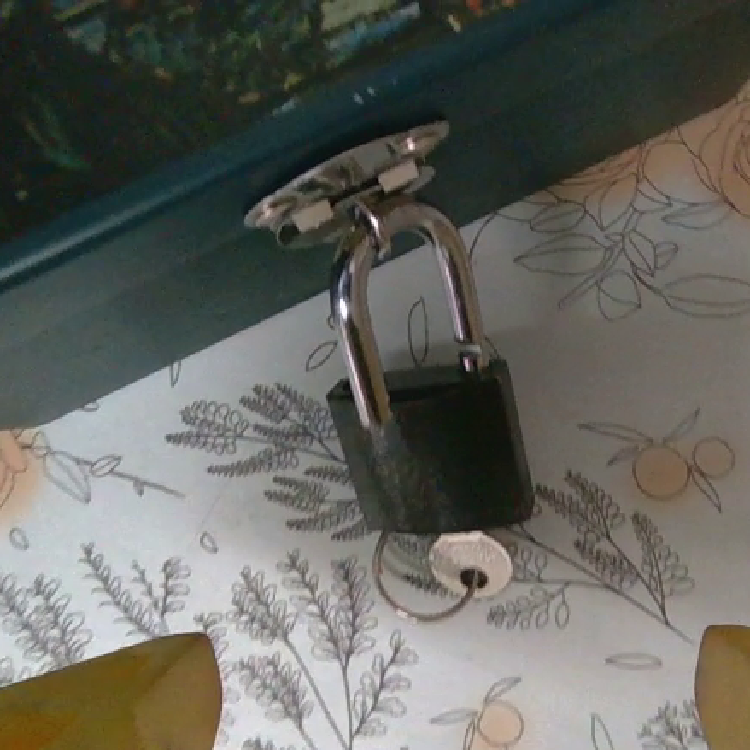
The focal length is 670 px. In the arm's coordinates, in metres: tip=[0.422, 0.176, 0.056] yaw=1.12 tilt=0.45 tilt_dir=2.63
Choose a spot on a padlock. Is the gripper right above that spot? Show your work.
Padlock: at (431, 448)
Going straight down, the gripper lands at: (451, 591)
Offset right in the image ≈ -0.003 m
Offset up in the image ≈ 0.030 m
Image right, in the arm's axes = (cos(yaw), sin(yaw)) = (cos(1.12), sin(1.12)) = (0.436, 0.900)
Image up, in the arm's axes = (-sin(yaw), cos(yaw)) = (-0.900, 0.436)
Move = offset right × image right + offset up × image up = -0.003 × (0.436, 0.900) + 0.030 × (-0.900, 0.436) = (-0.028, 0.010) m
Target = tip + move = (0.422, 0.176) + (-0.028, 0.010) = (0.394, 0.186) m
Length of the move = √((-0.028)² + 0.010²) = 0.030 m
Lined up (within 0.02 m)? 0.030 ≥ 0.02, so no
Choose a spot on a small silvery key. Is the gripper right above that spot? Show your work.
Small silvery key: at (463, 561)
Going straight down, the gripper lands at: (451, 591)
Offset right in the image ≈ 0.003 m
Offset up in the image ≈ 0.006 m
Image right, in the arm's axes = (cos(yaw), sin(yaw)) = (cos(1.12), sin(1.12)) = (0.436, 0.900)
Image up, in the arm's axes = (-sin(yaw), cos(yaw)) = (-0.900, 0.436)
Move = offset right × image right + offset up × image up = 0.003 × (0.436, 0.900) + 0.006 × (-0.900, 0.436) = (-0.004, 0.005) m
Target = tip + move = (0.422, 0.176) + (-0.004, 0.005) = (0.418, 0.181) m
Length of the move = √((-0.004)² + 0.005²) = 0.006 m
Lined up (within 0.02 m)? 0.006 < 0.02, so yes
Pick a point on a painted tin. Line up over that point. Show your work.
Painted tin: at (156, 257)
Going straight down, the gripper lands at: (451, 591)
Offset right in the image ≈ -0.030 m
Offset up in the image ≈ 0.051 m
Image right, in the arm's axes = (cos(yaw), sin(yaw)) = (cos(1.12), sin(1.12)) = (0.436, 0.900)
Image up, in the arm's axes = (-sin(yaw), cos(yaw)) = (-0.900, 0.436)
Move = offset right × image right + offset up × image up = -0.030 × (0.436, 0.900) + 0.051 × (-0.900, 0.436) = (-0.059, -0.005) m
Target = tip + move = (0.422, 0.176) + (-0.059, -0.005) = (0.363, 0.171) m
Length of the move = √((-0.059)² + (-0.005)²) = 0.059 m
Lined up before moving (within 0.02 m)? 0.059 ≥ 0.02, so no
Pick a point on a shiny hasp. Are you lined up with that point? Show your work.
Shiny hasp: at (347, 169)
Going straight down, the gripper lands at: (451, 591)
Offset right in the image ≈ -0.010 m
Offset up in the image ≈ 0.058 m
Image right, in the arm's axes = (cos(yaw), sin(yaw)) = (cos(1.12), sin(1.12)) = (0.436, 0.900)
Image up, in the arm's axes = (-sin(yaw), cos(yaw)) = (-0.900, 0.436)
Move = offset right × image right + offset up × image up = -0.010 × (0.436, 0.900) + 0.058 × (-0.900, 0.436) = (-0.057, 0.016) m
Target = tip + move = (0.422, 0.176) + (-0.057, 0.016) = (0.365, 0.192) m
Length of the move = √((-0.057)² + 0.016²) = 0.059 m
Lined up (within 0.02 m)? 0.059 ≥ 0.02, so no
